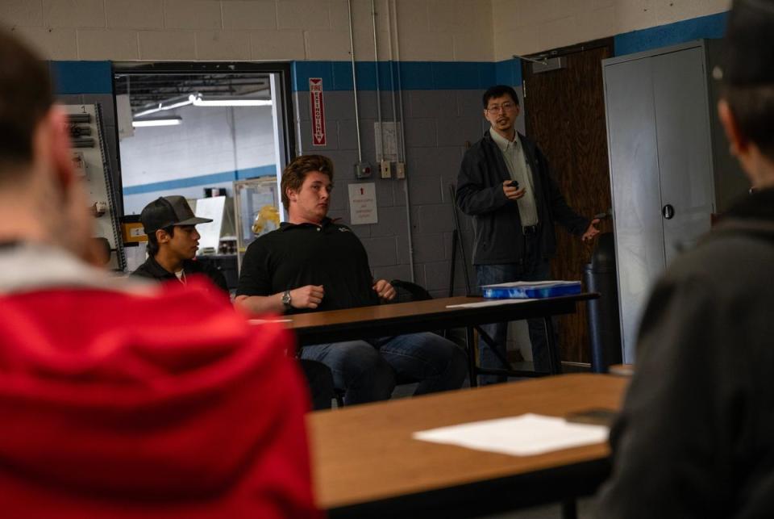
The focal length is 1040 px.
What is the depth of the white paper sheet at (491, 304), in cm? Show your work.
Opposite edges: (446, 308), (536, 299)
Real size ≈ 32.0 cm
Apparent size = √((536 - 446)² + (308 - 299)²) = 90 px
Distance from the camera = focal length × real size / apparent size = 1040 × 32.0 / 90 = 369.8 cm
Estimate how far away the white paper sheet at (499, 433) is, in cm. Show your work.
Opposite edges: (427, 441), (605, 425)
Real size ≈ 27.2 cm
Apparent size = √((605 - 427)² + (441 - 425)²) = 179 px
Distance from the camera = focal length × real size / apparent size = 1040 × 27.2 / 179 = 158.0 cm
